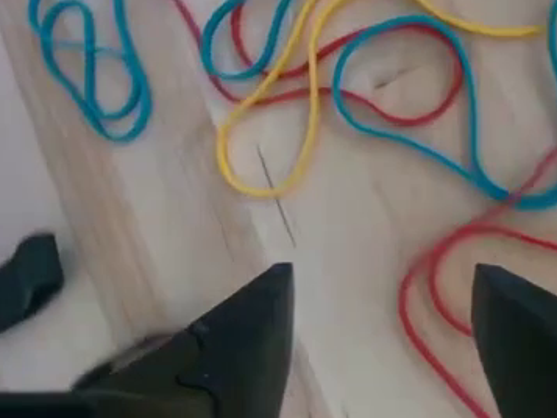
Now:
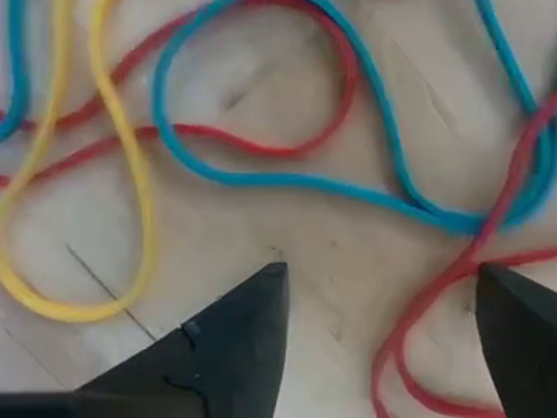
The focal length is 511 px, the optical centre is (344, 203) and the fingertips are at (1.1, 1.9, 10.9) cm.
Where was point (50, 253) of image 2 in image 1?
[247, 150]
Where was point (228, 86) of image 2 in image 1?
[380, 75]
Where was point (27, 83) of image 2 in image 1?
[272, 49]
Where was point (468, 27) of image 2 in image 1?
[543, 69]
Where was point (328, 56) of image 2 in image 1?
[445, 70]
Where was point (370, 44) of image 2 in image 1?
[474, 67]
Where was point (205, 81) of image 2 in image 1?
[368, 69]
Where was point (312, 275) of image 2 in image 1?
[395, 205]
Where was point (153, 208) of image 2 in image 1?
[313, 137]
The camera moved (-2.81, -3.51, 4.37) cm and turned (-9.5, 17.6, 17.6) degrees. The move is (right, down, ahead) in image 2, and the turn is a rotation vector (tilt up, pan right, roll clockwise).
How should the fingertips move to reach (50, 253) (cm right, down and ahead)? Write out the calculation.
Match in image 1: (247, 150)
Lens distortion: small
Without the rotation = (247, 150) rotated by (9.5, -17.6, -17.6) degrees = (37, 115)
Shift in y = 115 − 253 = -138 px
Pixels from centre = 115 − 203 = -88 px
Depth = (focal length × move down − pixels from centre × move ahead) ÷ shift = (511 × (-3.51) − (-88) × 4.37) ÷ (-138) = (-1793.61 − (-384.56)) ÷ (-138) = -1409.05 ÷ (-138) = 10.2 cm
Right of the camera = (x − centre x) × depth ÷ focal length = (50 − 344) × 10.2 ÷ 511 = -5.9 cm
Down from the camera = (y − centre y) × depth ÷ focal length = (253 − 203) × 10.2 ÷ 511 = 1.0 cm
From the fingertips = (right, down, depth) − fingertips = (-5.9, 1.0, 10.2) − (1.1, 1.9, 10.9) = (-7.0, -0.9, -0.7) cm
Would the fingertips close on that exact spot? no
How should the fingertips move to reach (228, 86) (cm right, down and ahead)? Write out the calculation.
Match in image 1: (380, 75)
Lens distortion: small
Without the rotation = (380, 75) rotated by (9.5, -17.6, -17.6) degrees = (161, -6)
Shift in y = -6 − 86 = -92 px
Pixels from centre = -6 − 203 = -209 px
Depth = (focal length × move down − pixels from centre × move ahead) ÷ shift = (511 × (-3.51) − (-209) × 4.37) ÷ (-92) = (-1793.61 − (-913.33)) ÷ (-92) = -880.28 ÷ (-92) = 9.6 cm
Right of the camera = (x − centre x) × depth ÷ focal length = (228 − 344) × 9.6 ÷ 511 = -2.2 cm
Down from the camera = (y − centre y) × depth ÷ focal length = (86 − 203) × 9.6 ÷ 511 = -2.2 cm
From the fingertips = (right, down, depth) − fingertips = (-2.2, -2.2, 9.6) − (1.1, 1.9, 10.9) = (-3.3, -4.1, -1.3) cm
Would the fingertips close on that exact spot? no
